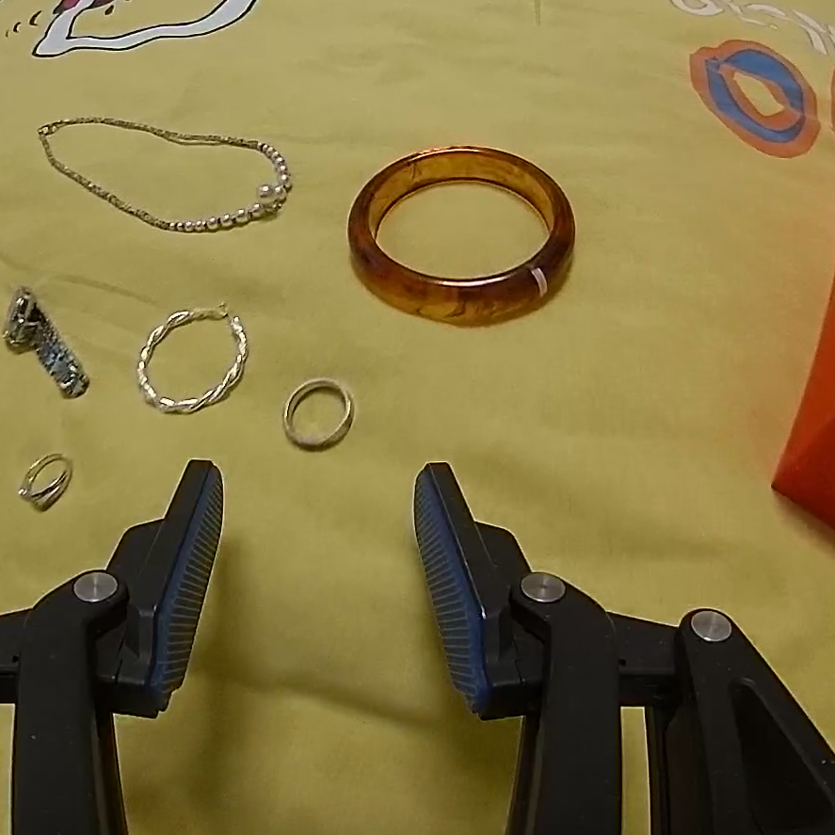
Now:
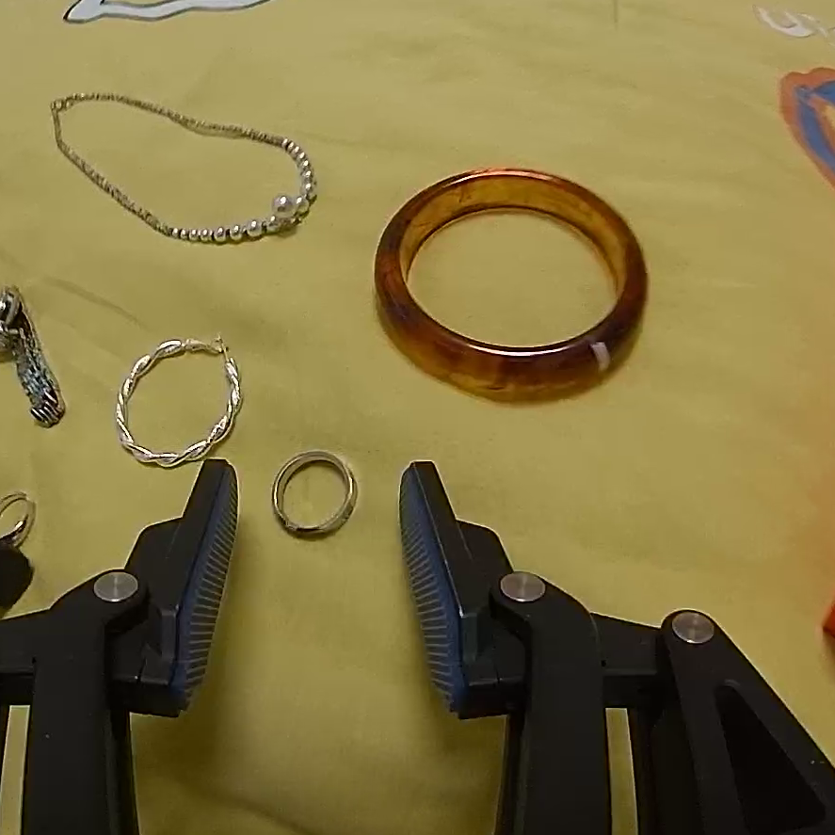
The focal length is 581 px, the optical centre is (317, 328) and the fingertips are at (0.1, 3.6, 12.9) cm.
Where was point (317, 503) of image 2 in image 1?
[322, 422]
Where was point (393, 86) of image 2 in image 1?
[347, 90]
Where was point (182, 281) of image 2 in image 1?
[183, 263]
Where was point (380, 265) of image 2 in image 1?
[352, 230]
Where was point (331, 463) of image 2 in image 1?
[331, 388]
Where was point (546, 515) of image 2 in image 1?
[512, 403]
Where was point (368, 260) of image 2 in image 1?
[342, 228]
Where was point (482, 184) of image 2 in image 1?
[430, 162]
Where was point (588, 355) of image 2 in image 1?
[530, 280]
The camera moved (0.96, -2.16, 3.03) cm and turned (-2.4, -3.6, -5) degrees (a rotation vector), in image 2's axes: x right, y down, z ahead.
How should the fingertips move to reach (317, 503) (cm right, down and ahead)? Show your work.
Match in image 1: (322, 422)
Lens distortion: small
With the camera's turn undone = (322, 422) rotated by (2.4, 3.6, 5) degrees = (351, 399)
Shift in y = 399 - 503 = -104 px
Pixels from centre = 399 - 328 = 71 px
Depth = (focal length * move down - pixels from centre * move ahead) / shift = (581 * (-2.16) - 71 * 3.03) / (-104) = (-1254.96 - 215.13) / (-104) = -1470.09 / (-104) = 14.1 cm
Right of the camera ~ 0.0 cm
Down from the camera ~ 4.4 cm
Offset = (right, down, depth) - fingertips = (0.0, 4.4, 14.1) - (0.1, 3.6, 12.9) = (-0.1, 0.8, 1.2) cm
Between the fingers? maybe
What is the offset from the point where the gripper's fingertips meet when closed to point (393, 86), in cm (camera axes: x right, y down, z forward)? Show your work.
Match in image 1: (347, 90)
Lens distortion: large, but it mostly cancels out here
With the camera's turn undone = (347, 90) rotated by (2.4, 3.6, 5) degrees = (407, 65)
Shift in y = 65 - 86 = -21 px
Pixels from centre = 65 - 328 = -263 px
Depth = (focal length * move down - pixels from centre * move ahead) / shift = (581 * (-2.16) - (-263) * 3.03) / (-21) = (-1254.96 - (-796.89)) / (-21) = -458.07 / (-21) = 21.8 cm
Right of the camera ~ 3.0 cm
Down from the camera ~ -9.7 cm
Offset = (right, down, depth) - fingertips = (3.0, -9.7, 21.8) - (0.1, 3.6, 12.9) = (2.9, -13.3, 8.9) cm
Between the fingers? no
